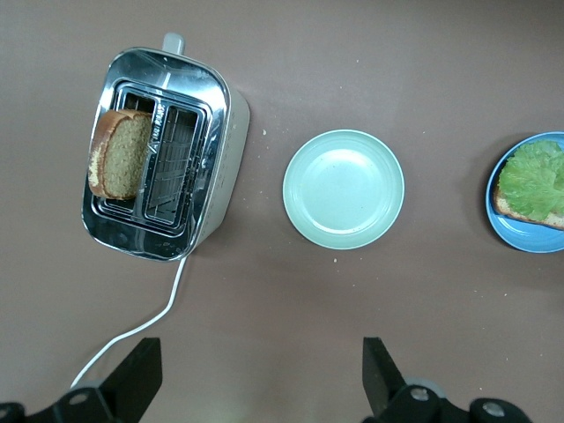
Seen from the camera, the toaster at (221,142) lies at a depth of 16 in.
In the wrist camera image, the vertical offset of the toaster from the gripper's pointing line is 5 in up.
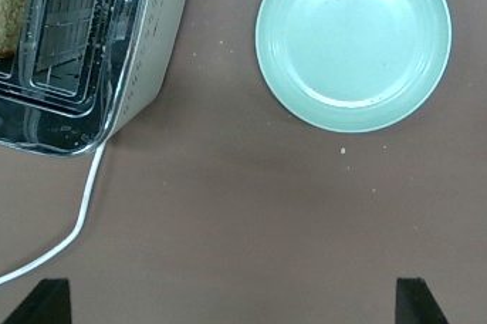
Seen from the camera, the mint-green plate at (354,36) lies at a depth of 23 in.
In the wrist camera image, the vertical offset of the mint-green plate from the gripper's pointing line is 3 in up.
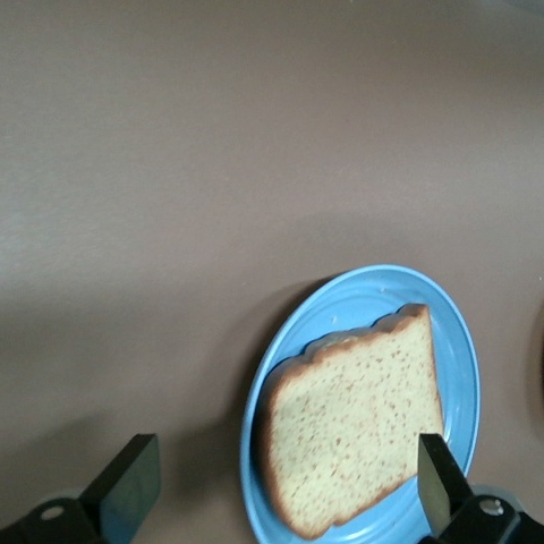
Seen from the camera, the plate at (337,312) lies at a depth of 11 in.
In the wrist camera image, the vertical offset of the plate at (337,312) from the gripper's pointing line is 1 in up.
